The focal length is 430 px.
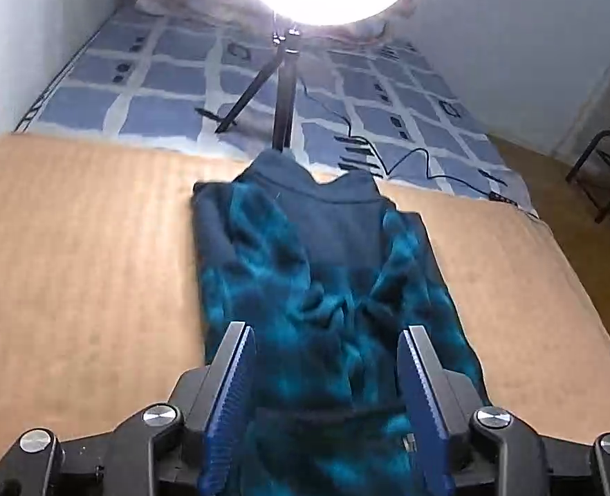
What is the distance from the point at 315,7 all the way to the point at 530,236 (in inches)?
22.89

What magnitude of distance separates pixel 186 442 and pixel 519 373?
54.0 cm

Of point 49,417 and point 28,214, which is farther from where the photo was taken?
point 28,214

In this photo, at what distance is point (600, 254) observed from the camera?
160.7 centimetres

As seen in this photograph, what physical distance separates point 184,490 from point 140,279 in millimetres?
387

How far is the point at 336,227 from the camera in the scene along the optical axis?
54.4 cm

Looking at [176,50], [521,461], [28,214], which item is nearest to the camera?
[521,461]

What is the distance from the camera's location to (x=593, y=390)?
0.52m

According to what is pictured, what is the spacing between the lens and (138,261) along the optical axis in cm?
43.9

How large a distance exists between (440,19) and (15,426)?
2040 millimetres

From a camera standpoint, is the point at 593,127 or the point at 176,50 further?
the point at 593,127

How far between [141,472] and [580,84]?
103.29 inches

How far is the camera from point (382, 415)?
1.173ft

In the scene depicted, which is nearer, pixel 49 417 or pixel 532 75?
pixel 49 417

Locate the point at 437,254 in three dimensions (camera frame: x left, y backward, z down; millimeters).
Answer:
(-196, -615, 11)

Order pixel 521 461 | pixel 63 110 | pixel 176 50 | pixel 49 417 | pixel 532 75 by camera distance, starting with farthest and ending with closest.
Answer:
1. pixel 532 75
2. pixel 176 50
3. pixel 63 110
4. pixel 49 417
5. pixel 521 461

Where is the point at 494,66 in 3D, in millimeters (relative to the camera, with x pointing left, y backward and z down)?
(-947, -1869, -912)

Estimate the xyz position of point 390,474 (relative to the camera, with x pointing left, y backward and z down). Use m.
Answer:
(-0.071, -0.328, 0.195)

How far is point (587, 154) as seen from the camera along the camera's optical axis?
2.00 metres

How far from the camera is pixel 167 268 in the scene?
0.44 meters

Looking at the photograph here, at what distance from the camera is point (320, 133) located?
31.08 inches

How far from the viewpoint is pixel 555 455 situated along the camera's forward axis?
6.8 centimetres

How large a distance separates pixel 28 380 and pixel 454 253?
585mm
